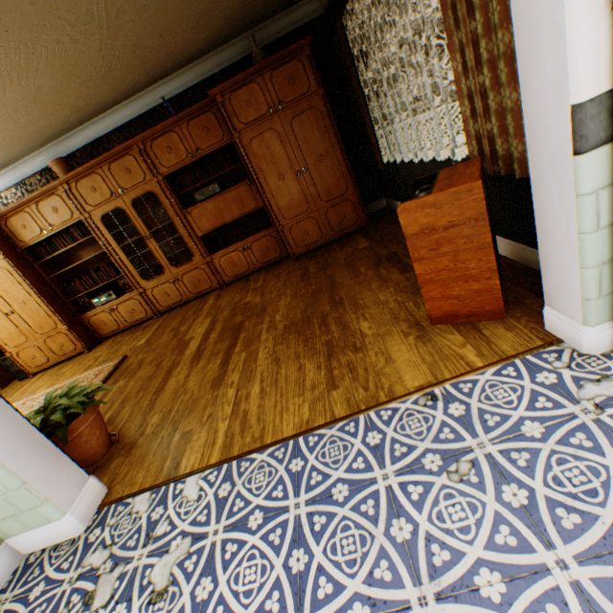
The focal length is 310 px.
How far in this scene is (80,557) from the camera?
1729mm

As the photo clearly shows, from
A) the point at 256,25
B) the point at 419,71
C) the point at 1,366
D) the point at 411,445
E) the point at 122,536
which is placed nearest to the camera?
the point at 411,445

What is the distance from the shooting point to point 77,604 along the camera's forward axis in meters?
1.50

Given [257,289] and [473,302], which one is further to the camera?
[257,289]

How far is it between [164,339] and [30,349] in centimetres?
321

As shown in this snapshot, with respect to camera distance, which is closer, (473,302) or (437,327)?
(473,302)

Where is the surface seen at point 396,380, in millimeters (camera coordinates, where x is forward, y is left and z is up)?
(1876, -548, -454)

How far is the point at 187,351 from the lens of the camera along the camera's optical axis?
12.2 ft

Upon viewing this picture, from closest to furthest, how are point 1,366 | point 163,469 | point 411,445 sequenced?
point 411,445 < point 163,469 < point 1,366

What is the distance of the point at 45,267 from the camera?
538 centimetres

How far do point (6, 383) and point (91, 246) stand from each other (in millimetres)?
3420

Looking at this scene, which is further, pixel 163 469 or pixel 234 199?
pixel 234 199

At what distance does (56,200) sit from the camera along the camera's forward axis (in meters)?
4.82

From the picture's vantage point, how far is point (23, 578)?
1778 mm

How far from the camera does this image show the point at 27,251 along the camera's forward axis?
5.18 metres

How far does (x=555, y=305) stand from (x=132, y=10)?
14.3 ft

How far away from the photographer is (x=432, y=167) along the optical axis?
3.21 m

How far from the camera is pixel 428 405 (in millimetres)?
1627

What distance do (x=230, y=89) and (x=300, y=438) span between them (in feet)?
14.6

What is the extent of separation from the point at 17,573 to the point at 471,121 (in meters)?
4.06

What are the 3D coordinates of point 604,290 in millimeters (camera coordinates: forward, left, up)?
(1345, -1309, 69)

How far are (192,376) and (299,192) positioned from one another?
123 inches

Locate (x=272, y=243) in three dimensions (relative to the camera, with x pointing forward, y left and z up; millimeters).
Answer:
(5258, 583, 1076)
